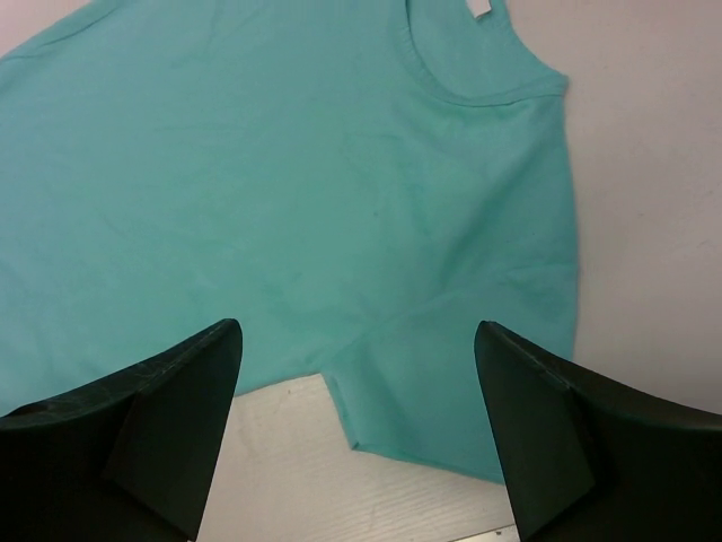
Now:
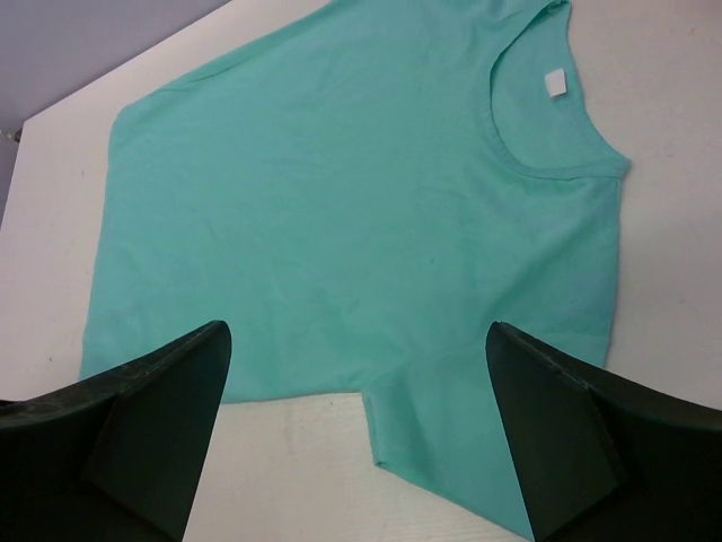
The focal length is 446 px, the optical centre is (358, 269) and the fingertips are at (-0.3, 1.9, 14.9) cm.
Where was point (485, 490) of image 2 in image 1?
[471, 451]
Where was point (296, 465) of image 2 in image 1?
[261, 468]
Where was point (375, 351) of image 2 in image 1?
[329, 325]
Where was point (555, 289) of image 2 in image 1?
[514, 223]
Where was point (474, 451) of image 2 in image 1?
[455, 412]
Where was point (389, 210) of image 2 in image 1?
[318, 166]
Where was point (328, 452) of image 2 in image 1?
[296, 445]
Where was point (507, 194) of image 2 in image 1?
[445, 129]
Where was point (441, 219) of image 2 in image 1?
[378, 167]
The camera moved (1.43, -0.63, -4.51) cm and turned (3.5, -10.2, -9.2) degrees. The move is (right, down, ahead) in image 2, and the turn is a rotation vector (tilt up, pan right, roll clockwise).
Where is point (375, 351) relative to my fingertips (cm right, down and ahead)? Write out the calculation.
Same point in image 1: (329, 325)
Lens distortion: small
Without the rotation = (329, 325) rotated by (-3.5, 10.2, 9.2) degrees = (398, 354)
Parallax in x = 398 - 375 = 23 px
Pixels from centre = 398 - 358 = 40 px
Depth = (focal length × move right - pixels from centre × move ahead) / parallax = (446 × 1.43 - 40 × (-4.51)) / 23 = (637.78 - (-180.4)) / 23 = 818.18 / 23 = 35.6 cm
Right of the camera = (x - centre x) × depth / focal length = (375 - 358) × 35.6 / 446 = 1.4 cm
Down from the camera = (y - centre y) × depth / focal length = (351 - 269) × 35.6 / 446 = 6.5 cm
From the fingertips = (right, down, depth) - fingertips = (1.4, 6.5, 35.6) - (-0.3, 1.9, 14.9) = (1.7, 4.6, 20.7) cm
Is that point where the fingertips would close? no
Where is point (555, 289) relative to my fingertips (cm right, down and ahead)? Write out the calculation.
Same point in image 1: (514, 223)
Lens distortion: small
Without the rotation = (514, 223) rotated by (-3.5, 10.2, 9.2) degrees = (613, 282)
Parallax in x = 613 - 555 = 58 px
Pixels from centre = 613 - 358 = 255 px
Depth = (focal length × move right - pixels from centre × move ahead) / parallax = (446 × 1.43 - 255 × (-4.51)) / 58 = (637.78 - (-1150.05)) / 58 = 1787.83 / 58 = 30.8 cm
Right of the camera ≈ 13.8 cm
Down from the camera ≈ 1.4 cm
From the fingertips = (right, down, depth) - fingertips = (13.8, 1.4, 30.8) - (-0.3, 1.9, 14.9) = (14.1, -0.5, 15.9) cm
Is that point where the fingertips would close? no
